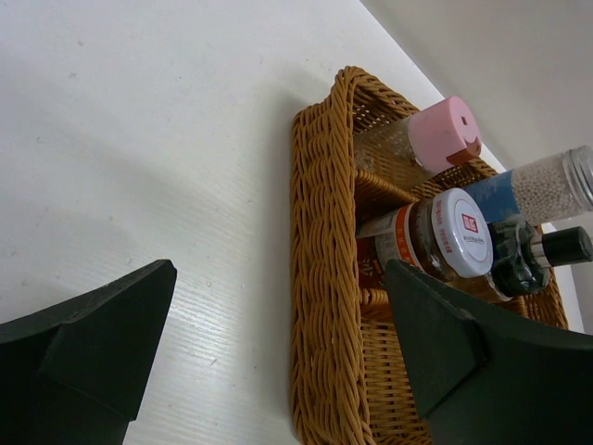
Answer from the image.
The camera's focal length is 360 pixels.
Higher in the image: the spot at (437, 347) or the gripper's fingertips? The gripper's fingertips.
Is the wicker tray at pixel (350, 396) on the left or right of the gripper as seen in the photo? Right.
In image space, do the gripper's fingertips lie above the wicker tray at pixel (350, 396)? Yes.
